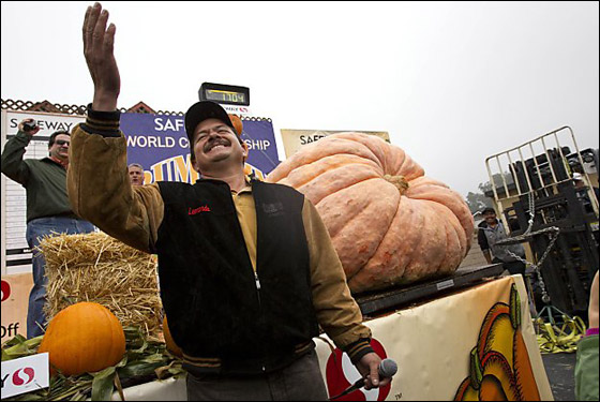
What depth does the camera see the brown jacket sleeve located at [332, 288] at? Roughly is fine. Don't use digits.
one hundred sixty-nine centimetres

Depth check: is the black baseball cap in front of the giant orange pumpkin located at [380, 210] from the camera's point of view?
yes

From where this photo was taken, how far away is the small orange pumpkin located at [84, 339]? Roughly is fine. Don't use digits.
one hundred sixty-four centimetres

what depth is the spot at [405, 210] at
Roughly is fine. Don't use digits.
two hundred fifty-nine centimetres

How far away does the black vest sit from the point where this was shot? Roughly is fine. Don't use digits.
one hundred forty-two centimetres

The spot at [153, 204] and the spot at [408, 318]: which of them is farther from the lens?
the spot at [408, 318]

